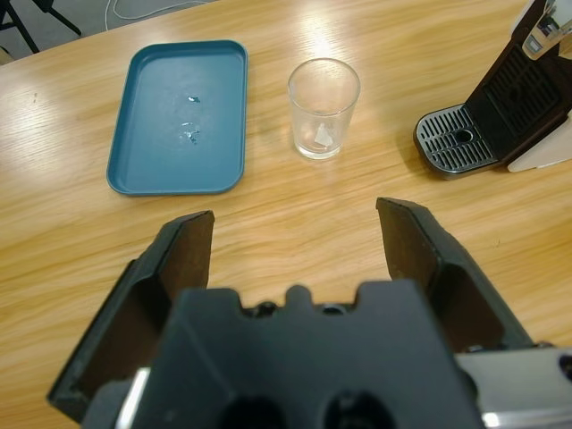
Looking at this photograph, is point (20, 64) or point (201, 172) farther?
point (20, 64)

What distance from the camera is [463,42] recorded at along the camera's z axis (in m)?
0.381

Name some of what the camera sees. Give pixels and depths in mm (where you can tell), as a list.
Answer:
- clear glass tumbler [322,107]
- desk [269,206]: 319 mm
- coffee machine [514,99]: 255 mm
- teal tray [180,117]: 357 mm

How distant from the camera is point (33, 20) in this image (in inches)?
58.66

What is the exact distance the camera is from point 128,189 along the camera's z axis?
33.0cm

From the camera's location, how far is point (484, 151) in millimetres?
302

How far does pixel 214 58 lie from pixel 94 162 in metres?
0.220

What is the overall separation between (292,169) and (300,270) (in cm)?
12.7

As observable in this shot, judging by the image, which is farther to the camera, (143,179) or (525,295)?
(143,179)

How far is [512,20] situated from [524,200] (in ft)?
1.016

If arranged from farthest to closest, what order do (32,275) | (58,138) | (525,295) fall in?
1. (58,138)
2. (32,275)
3. (525,295)

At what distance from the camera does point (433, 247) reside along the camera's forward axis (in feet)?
0.254

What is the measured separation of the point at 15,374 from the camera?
274 millimetres

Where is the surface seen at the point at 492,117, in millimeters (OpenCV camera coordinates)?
(218, -124, 286)

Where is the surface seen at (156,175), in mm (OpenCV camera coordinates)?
(-170, -71, 334)

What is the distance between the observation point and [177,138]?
34.8 centimetres

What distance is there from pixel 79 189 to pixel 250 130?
230 mm

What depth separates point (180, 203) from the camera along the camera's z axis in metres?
0.324
